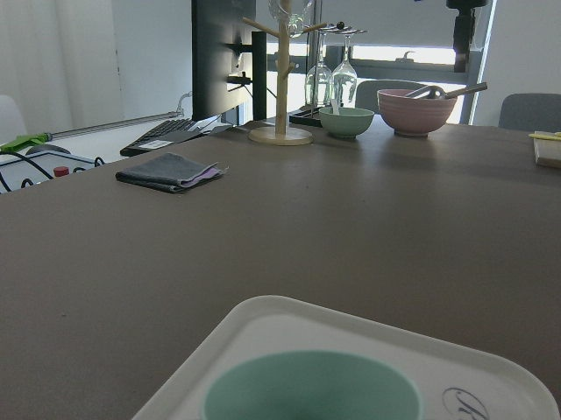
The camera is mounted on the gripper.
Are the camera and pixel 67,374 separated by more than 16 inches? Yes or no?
No
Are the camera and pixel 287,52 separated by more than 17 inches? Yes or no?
Yes
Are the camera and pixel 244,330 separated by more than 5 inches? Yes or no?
Yes
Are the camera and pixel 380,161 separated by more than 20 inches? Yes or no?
Yes
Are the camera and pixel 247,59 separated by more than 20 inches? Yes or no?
Yes
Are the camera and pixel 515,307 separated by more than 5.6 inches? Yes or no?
Yes
